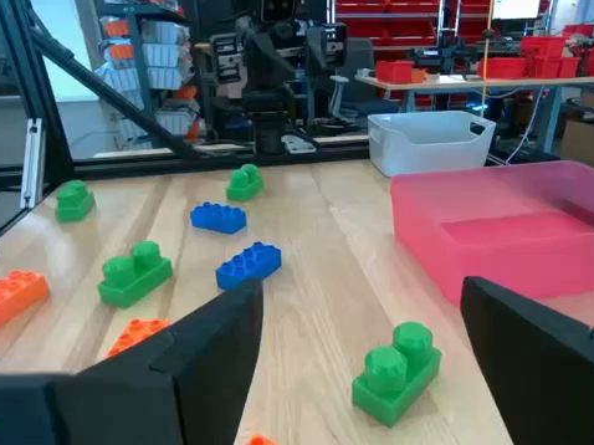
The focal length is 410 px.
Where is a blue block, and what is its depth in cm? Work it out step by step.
Pixel: (254, 264)
Opposite edges: (218, 286), (278, 248)
Span in pixels = sqrt((278 - 218)^2 + (286 - 248)^2) = 71 px
Actual span ≈ 6.8 cm
Distance from the camera = focal length * actual span / span in pixels = 410 * 6.8 / 71 = 39.3 cm
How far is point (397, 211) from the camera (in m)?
0.45
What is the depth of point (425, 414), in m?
0.25
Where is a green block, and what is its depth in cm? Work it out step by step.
Pixel: (403, 364)
Opposite edges: (363, 408), (430, 333)
Span in pixels = sqrt((430 - 363)^2 + (408 - 333)^2) = 101 px
Actual span ≈ 6.3 cm
Distance from the camera = focal length * actual span / span in pixels = 410 * 6.3 / 101 = 25.6 cm
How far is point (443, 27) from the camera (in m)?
3.70
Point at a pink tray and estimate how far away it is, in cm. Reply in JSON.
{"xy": [549, 228], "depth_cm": 47.7}
